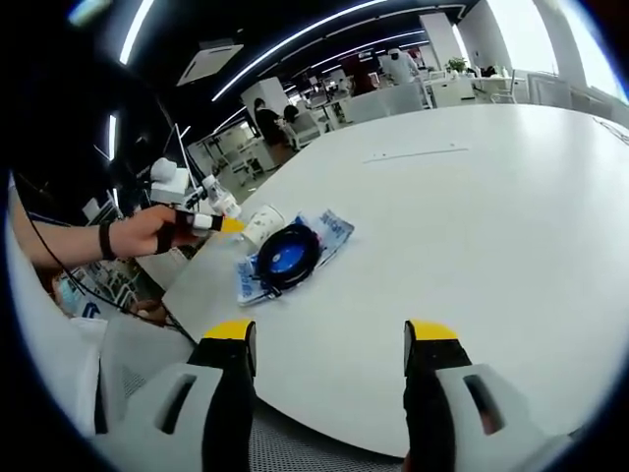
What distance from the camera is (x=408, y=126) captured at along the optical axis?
0.700 meters

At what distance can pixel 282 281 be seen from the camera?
0.934 feet

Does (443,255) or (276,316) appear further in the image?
(276,316)

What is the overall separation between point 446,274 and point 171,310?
0.570 m

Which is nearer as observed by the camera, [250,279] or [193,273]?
[250,279]

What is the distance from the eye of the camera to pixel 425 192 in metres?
0.342

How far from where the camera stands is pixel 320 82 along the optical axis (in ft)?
10.014

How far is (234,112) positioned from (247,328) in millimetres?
5979

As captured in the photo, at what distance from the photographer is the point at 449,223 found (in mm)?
262

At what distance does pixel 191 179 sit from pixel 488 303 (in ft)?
2.517

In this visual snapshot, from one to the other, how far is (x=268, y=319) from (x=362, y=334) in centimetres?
13.7

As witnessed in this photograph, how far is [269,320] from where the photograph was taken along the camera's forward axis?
10.41 inches

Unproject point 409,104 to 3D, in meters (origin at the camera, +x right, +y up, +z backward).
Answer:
(0.485, 0.716, -0.957)

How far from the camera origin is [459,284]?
0.620 ft

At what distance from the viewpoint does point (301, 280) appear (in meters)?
0.286

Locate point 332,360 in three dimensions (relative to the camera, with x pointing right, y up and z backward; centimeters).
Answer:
(0.9, -13.7, -18.7)

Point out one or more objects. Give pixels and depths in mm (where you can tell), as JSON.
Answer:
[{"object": "cup", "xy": [263, 223], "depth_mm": 403}, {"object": "cable", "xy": [286, 258]}]

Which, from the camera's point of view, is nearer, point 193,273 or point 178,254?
point 193,273
